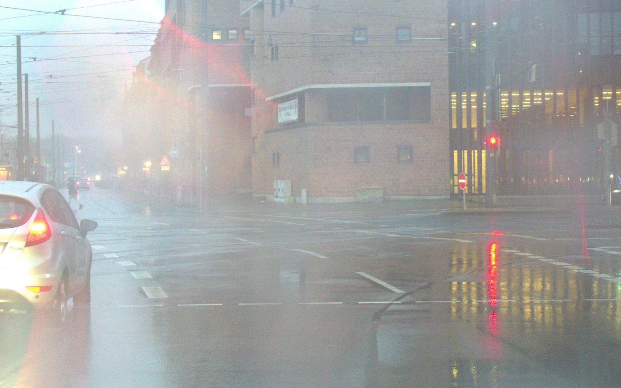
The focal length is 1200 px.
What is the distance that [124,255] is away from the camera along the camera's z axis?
35.6ft

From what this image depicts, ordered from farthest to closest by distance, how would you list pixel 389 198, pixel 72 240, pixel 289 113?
pixel 289 113 → pixel 389 198 → pixel 72 240

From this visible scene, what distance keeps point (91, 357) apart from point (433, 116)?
5850 cm

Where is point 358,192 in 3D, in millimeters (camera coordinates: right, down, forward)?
(2652, -103, 66693)

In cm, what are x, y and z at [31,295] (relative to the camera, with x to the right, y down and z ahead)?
(-248, 89, 1068)

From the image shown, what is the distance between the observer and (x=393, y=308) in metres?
14.0

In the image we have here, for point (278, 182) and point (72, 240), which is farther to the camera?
point (278, 182)

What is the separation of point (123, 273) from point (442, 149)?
56193 mm

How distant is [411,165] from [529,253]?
4415 cm

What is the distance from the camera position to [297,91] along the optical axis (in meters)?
72.2

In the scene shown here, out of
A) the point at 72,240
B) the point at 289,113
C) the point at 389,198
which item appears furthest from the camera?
the point at 289,113

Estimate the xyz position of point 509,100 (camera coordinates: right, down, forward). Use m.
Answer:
(9.62, -4.49, 57.98)

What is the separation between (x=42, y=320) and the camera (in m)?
10.8

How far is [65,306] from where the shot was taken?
11019 millimetres

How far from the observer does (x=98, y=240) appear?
36.0 ft

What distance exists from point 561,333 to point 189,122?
41.7 meters

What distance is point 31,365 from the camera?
10.7 metres

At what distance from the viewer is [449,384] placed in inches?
346

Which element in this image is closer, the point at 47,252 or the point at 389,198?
the point at 47,252

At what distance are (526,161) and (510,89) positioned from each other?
7.74m

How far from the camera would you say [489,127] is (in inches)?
2596

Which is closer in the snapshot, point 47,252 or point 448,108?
point 47,252

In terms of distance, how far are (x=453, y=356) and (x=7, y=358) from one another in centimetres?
393
